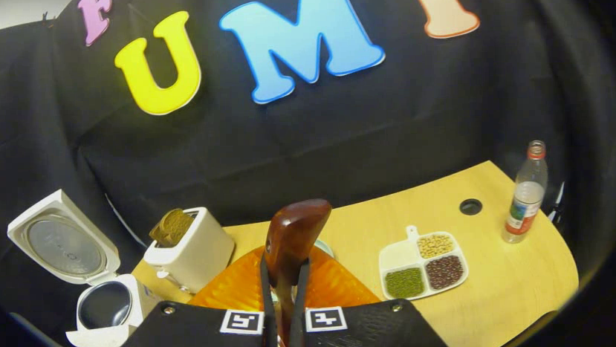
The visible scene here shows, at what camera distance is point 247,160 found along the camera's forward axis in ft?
2.043

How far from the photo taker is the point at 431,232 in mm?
445

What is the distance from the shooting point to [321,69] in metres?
0.483

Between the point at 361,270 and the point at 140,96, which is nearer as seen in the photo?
the point at 361,270

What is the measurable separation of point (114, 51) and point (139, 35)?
12.7cm

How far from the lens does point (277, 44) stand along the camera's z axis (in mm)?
459

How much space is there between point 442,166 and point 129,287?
0.801m

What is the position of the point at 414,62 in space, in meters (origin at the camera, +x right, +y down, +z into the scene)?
(0.246, -0.268, 0.438)

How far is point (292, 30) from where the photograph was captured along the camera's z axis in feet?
1.437

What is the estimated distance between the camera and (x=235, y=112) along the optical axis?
21.94 inches

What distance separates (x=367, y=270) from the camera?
17.23 inches

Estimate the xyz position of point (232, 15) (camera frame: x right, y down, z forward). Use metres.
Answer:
(-0.170, -0.422, 0.429)

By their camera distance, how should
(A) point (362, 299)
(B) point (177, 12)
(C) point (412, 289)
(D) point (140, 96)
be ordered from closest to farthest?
(A) point (362, 299)
(C) point (412, 289)
(B) point (177, 12)
(D) point (140, 96)

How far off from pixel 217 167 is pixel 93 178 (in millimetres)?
578

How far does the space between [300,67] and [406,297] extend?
0.567m

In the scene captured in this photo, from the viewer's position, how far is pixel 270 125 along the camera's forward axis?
1.855 feet

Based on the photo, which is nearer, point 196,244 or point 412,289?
point 412,289

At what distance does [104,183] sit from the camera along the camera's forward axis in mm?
679

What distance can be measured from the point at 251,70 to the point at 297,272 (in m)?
0.524

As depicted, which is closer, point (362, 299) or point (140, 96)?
point (362, 299)

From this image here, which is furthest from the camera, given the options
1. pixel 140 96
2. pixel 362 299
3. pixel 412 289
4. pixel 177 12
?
pixel 140 96

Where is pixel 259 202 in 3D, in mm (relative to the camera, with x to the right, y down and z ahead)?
(-141, 100, 695)

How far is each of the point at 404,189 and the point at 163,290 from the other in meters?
0.744
